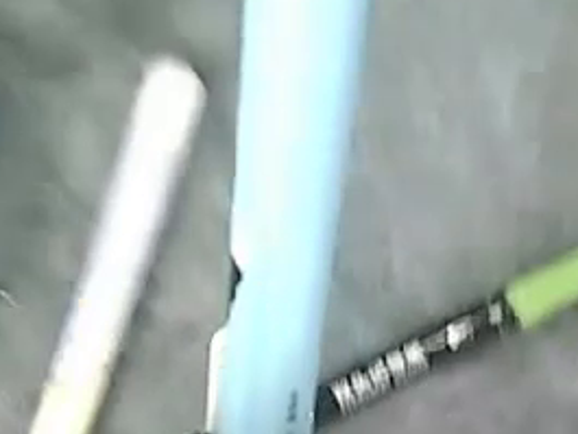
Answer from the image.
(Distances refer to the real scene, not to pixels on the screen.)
direct distance pixel (354,142)–pixel (504,169): 36 mm.
further back: pixel (160,402) or the light blue pen: Pixel (160,402).
pixel (456,323) / pixel (49,330) distance: 99 mm.
